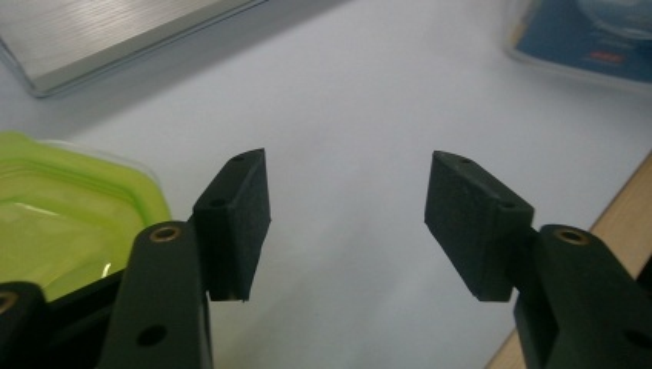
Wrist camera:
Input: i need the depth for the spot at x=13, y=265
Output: 142 millimetres
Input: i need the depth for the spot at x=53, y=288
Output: 134 millimetres
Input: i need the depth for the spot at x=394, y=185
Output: 179 millimetres
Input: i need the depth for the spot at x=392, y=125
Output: 203 millimetres
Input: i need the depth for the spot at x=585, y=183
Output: 186 millimetres
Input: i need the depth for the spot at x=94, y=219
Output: 160 millimetres
